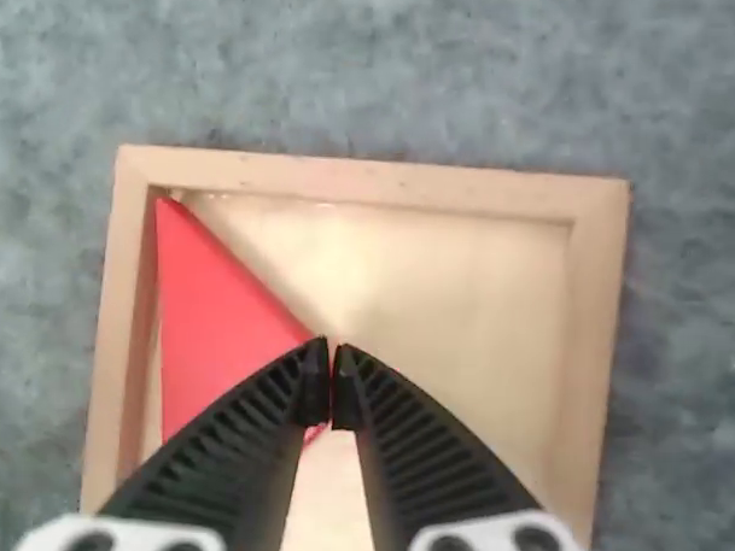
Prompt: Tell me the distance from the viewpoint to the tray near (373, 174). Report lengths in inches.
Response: Roughly 5.1 inches

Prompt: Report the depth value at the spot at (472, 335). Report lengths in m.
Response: Roughly 0.133 metres

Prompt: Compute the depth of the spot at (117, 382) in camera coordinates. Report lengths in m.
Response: Roughly 0.150 metres

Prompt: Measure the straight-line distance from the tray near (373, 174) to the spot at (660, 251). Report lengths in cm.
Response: Roughly 6.6 centimetres

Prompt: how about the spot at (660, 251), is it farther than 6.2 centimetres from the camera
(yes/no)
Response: Yes

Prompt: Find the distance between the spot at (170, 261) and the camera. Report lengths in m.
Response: Roughly 0.145 metres

